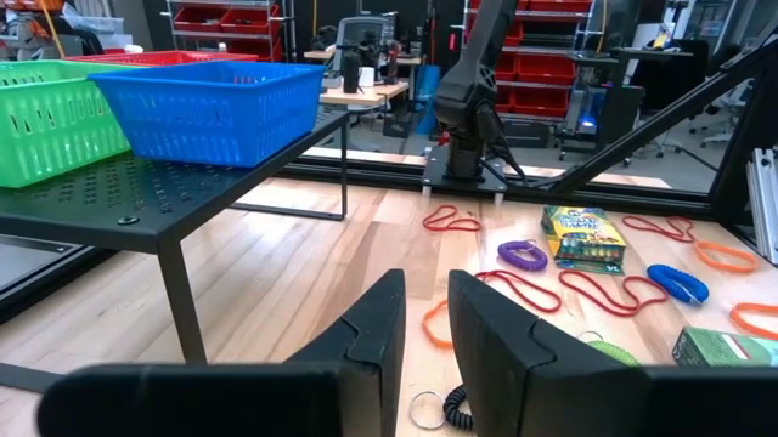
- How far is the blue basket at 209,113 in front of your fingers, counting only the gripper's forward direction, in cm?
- 15.4 centimetres forward.
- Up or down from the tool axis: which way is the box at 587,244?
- In the tool frame, the vertical direction toward the box at 587,244 is down.
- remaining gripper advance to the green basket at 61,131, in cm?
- Around 14.3 centimetres to go.
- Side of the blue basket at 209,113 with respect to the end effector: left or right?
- My answer: left.
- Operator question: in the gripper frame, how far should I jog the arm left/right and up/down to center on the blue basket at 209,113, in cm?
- Move the gripper 12.4 centimetres left and 3.6 centimetres up.
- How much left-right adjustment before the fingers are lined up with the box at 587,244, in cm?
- Best guess: 20.3 centimetres right.
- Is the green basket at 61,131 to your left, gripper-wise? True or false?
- true
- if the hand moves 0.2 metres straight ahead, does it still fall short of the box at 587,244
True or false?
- true
